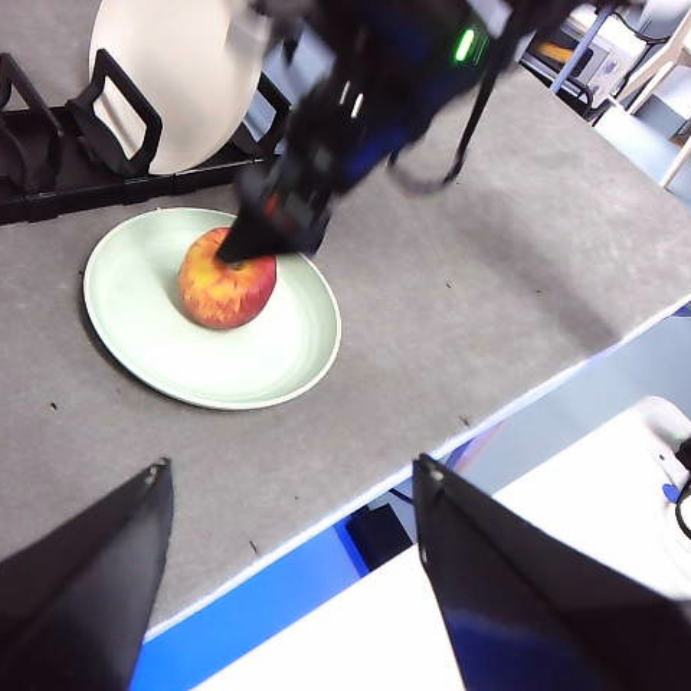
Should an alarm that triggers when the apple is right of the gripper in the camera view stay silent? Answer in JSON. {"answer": "yes"}
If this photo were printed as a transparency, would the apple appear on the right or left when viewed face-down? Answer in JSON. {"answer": "right"}
